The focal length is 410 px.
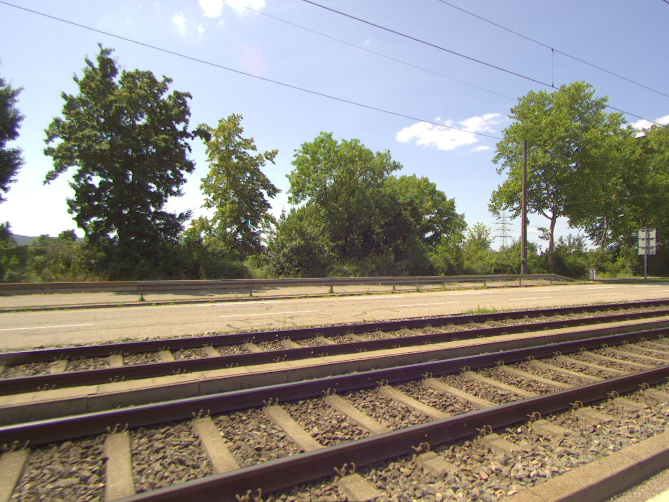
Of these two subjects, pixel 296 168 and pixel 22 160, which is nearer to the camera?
pixel 22 160

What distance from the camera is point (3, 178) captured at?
20158 millimetres

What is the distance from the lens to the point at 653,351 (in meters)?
6.58

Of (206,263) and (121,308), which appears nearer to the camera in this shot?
(121,308)

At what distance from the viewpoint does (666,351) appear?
262 inches

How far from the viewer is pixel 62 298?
1458cm

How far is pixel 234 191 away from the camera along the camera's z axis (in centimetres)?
2560

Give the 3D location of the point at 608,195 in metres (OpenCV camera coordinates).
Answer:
(28.33, -5.54, 41.61)

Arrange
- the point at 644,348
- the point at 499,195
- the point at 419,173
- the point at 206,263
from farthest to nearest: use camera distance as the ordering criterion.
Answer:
the point at 419,173 → the point at 499,195 → the point at 206,263 → the point at 644,348

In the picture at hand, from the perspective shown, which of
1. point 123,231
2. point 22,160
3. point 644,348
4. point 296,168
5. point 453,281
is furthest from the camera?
point 296,168

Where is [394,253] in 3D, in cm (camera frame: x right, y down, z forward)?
(470, 21, 3171)

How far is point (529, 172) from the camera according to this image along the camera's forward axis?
115 ft

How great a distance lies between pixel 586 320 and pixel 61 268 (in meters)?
19.4

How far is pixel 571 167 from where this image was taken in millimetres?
36968

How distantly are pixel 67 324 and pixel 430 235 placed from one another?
236ft

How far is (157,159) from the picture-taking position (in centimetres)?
1935

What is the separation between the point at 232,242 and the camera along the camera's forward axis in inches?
989

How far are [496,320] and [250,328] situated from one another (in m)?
5.83

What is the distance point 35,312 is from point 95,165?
32.3ft

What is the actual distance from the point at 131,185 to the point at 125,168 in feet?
2.50

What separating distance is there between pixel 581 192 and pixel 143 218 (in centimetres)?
3578

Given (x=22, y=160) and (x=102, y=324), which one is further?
(x=22, y=160)

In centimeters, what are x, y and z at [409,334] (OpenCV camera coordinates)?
(149, 159, 811)
